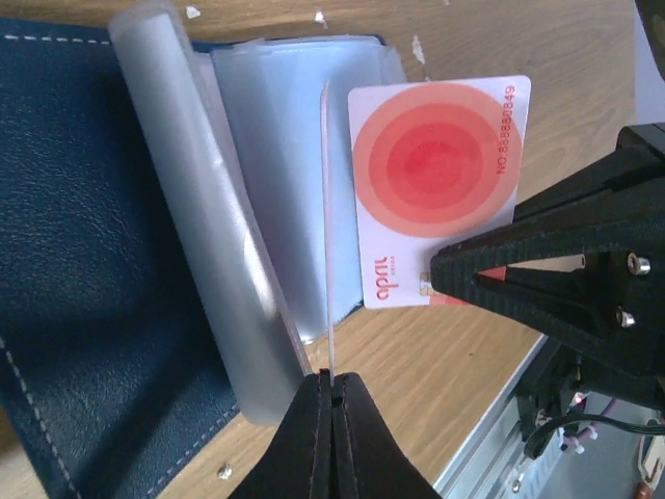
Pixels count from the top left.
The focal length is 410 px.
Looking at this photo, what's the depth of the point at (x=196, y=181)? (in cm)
7.8 cm.
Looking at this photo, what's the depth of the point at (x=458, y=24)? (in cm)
20.6 cm.
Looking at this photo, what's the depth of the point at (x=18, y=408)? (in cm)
8.2 cm.
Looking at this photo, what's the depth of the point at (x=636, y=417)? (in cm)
52.3 cm.
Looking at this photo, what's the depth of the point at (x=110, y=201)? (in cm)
9.2 cm.
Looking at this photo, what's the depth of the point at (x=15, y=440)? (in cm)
9.7 cm.
